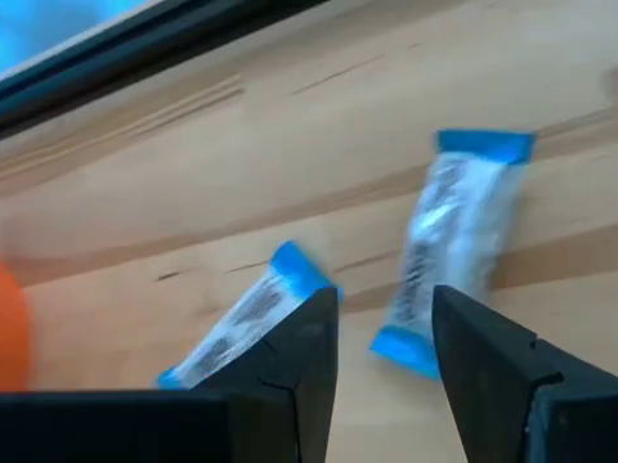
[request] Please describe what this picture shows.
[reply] Two small wrapped items with blue ends lie on a light wooden surface in front of a dark two-fingered gripper, with part of an orange object at the left edge.
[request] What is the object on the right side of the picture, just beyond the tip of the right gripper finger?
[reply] A wrapped item with blue ends
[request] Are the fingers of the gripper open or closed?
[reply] The gripper fingers are open.
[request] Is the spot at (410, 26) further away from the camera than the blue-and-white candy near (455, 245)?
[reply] Yes
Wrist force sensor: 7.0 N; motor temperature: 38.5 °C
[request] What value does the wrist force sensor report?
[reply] 7.0 N
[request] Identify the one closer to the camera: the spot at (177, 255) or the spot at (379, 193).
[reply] spot at (379, 193)
